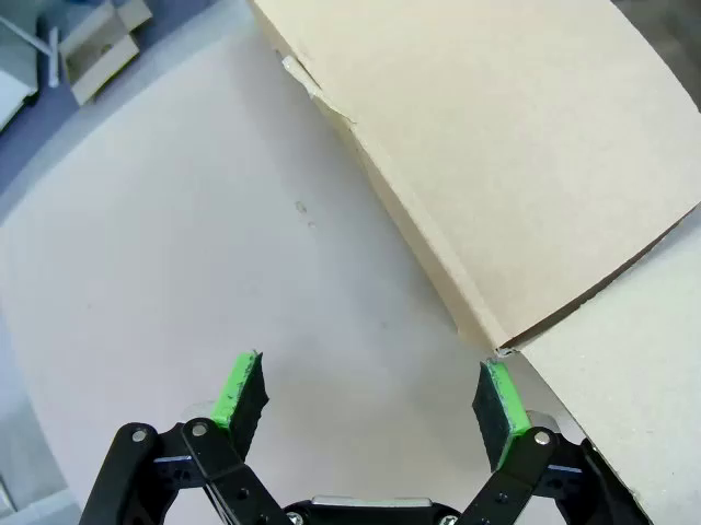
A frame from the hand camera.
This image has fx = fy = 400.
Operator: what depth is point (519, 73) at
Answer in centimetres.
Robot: 12.7cm
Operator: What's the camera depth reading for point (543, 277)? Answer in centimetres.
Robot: 12.0cm
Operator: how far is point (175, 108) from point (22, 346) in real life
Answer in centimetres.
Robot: 26.1cm
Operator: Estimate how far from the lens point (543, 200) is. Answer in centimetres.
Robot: 12.2cm
